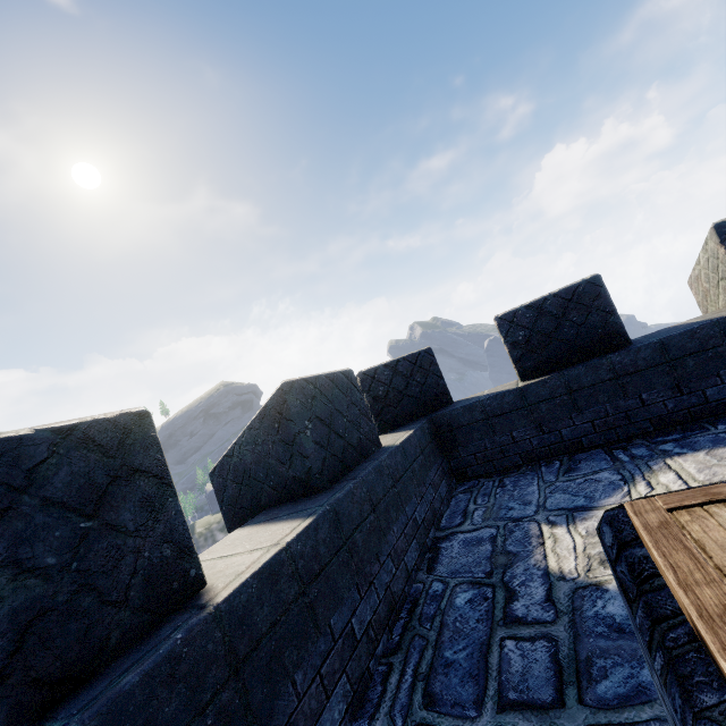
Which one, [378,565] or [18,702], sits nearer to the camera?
[18,702]

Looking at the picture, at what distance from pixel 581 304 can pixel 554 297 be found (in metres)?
0.33

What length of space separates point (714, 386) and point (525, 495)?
2.37 metres

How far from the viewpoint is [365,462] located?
3.60 metres

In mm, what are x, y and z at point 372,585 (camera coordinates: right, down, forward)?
(69, 1590, 2590)

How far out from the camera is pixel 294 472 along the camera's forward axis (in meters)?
3.08

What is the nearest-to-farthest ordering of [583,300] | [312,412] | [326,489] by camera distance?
[326,489] < [312,412] < [583,300]

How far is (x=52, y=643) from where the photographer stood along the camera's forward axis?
130cm

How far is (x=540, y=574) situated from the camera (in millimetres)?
2584

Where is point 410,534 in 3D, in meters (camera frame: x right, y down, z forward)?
(0.44, 1.59, 3.37)

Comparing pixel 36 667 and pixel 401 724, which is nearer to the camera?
pixel 36 667

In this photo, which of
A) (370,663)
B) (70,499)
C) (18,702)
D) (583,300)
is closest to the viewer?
(18,702)

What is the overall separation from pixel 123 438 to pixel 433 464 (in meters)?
3.64

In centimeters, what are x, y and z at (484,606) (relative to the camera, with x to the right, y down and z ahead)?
(83, 167, 248)

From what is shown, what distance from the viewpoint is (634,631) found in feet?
6.41

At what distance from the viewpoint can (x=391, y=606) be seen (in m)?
2.70

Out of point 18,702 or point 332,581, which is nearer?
point 18,702

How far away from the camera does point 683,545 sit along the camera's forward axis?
2.28 meters

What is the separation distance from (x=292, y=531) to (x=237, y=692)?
798mm

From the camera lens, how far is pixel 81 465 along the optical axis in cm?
158

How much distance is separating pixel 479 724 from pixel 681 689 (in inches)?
99.1

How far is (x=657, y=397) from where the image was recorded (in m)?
4.16

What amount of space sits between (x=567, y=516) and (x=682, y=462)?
1.24 m
